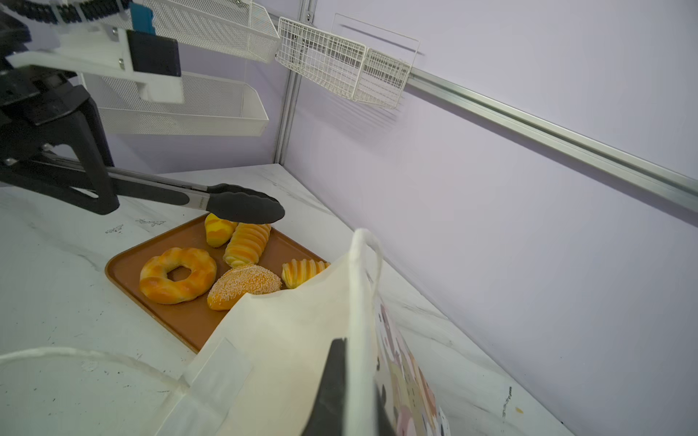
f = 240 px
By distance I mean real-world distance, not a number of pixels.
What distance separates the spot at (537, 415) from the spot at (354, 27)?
843mm

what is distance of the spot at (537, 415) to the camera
431mm

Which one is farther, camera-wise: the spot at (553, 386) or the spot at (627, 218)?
The spot at (553, 386)

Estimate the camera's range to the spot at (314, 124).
771mm

